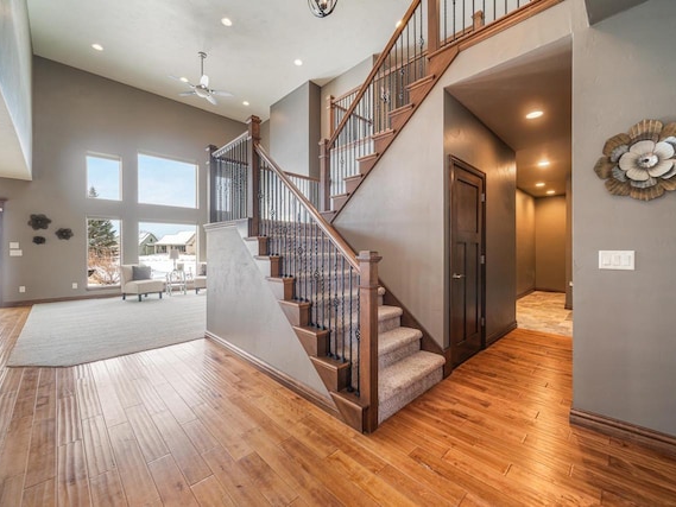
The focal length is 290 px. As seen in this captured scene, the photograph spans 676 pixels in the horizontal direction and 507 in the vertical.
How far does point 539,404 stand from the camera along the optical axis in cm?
229

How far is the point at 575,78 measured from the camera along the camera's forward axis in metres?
2.03

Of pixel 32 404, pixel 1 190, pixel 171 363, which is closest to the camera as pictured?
pixel 32 404

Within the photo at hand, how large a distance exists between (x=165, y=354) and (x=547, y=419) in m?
3.91

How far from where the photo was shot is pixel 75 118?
25.4 feet

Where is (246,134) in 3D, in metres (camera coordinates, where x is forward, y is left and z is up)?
(3.43, 1.04, 1.37)

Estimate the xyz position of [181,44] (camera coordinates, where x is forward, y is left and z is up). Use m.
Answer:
(6.51, 3.36, 4.52)

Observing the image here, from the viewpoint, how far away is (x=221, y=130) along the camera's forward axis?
33.2ft

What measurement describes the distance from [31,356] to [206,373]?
2.24 m

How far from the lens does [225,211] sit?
3.99 m

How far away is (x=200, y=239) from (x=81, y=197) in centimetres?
299

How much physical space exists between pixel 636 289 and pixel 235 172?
4036mm

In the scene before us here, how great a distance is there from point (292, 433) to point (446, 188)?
2468 millimetres

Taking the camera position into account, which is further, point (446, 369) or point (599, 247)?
point (446, 369)

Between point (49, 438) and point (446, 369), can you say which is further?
point (446, 369)

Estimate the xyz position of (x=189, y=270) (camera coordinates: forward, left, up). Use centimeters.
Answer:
(957, 468, -53)

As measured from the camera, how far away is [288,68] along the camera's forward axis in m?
7.12

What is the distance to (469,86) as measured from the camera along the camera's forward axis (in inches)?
108

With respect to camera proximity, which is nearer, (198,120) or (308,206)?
(308,206)

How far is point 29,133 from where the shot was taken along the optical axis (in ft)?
20.0

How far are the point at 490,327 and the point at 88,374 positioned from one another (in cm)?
453

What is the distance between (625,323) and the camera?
1.83 meters

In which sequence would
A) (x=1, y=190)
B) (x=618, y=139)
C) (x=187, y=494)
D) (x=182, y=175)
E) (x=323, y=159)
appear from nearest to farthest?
(x=187, y=494), (x=618, y=139), (x=323, y=159), (x=1, y=190), (x=182, y=175)
